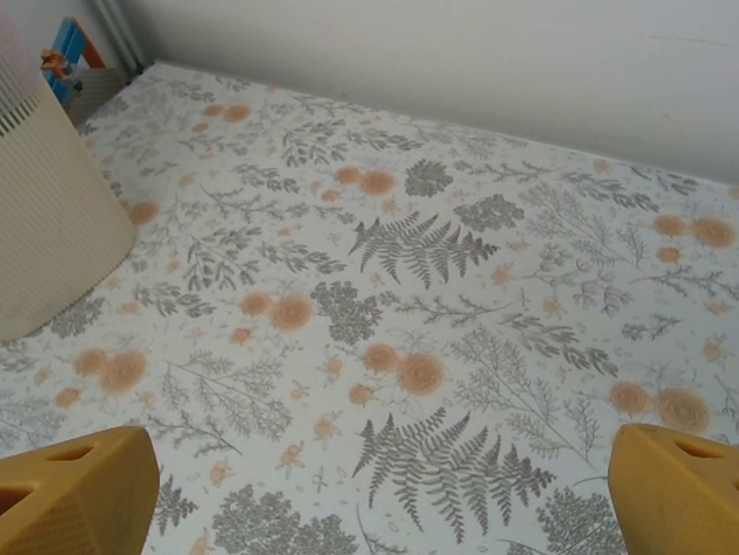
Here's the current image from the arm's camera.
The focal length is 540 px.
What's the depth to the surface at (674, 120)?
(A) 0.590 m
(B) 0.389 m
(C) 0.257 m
A
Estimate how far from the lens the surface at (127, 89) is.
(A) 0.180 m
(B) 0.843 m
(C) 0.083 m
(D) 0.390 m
B
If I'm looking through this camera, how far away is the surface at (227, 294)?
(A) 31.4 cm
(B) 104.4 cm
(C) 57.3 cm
C
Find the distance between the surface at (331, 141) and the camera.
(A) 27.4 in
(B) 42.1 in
A
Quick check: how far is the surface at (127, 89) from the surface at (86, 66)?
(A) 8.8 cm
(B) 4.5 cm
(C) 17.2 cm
A
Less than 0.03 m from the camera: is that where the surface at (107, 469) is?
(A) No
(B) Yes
A
